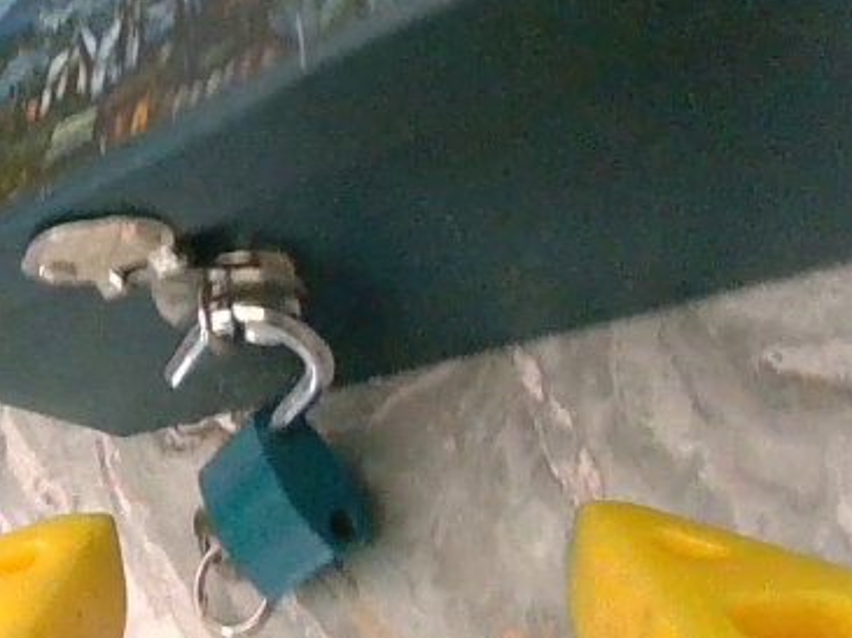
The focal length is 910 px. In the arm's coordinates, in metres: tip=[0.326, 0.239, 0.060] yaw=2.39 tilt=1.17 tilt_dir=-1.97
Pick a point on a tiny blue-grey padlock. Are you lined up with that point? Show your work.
Tiny blue-grey padlock: at (283, 508)
Spot straight below the gripper: (553, 612)
Offset right in the image ≈ -0.030 m
Offset up in the image ≈ 0.016 m
Image right, in the arm's axes = (cos(yaw), sin(yaw)) = (cos(2.39), sin(2.39)) = (-0.731, 0.683)
Image up, in the arm's axes = (-sin(yaw), cos(yaw)) = (-0.683, -0.731)
Move = offset right × image right + offset up × image up = -0.030 × (-0.731, 0.683) + 0.016 × (-0.683, -0.731) = (0.011, -0.032) m
New position = tip + move = (0.326, 0.239) + (0.011, -0.032) = (0.337, 0.207) m
Distance to move = √(0.011² + (-0.032)²) = 0.034 m
Lined up (within 0.02 m)? 0.034 ≥ 0.02, so no
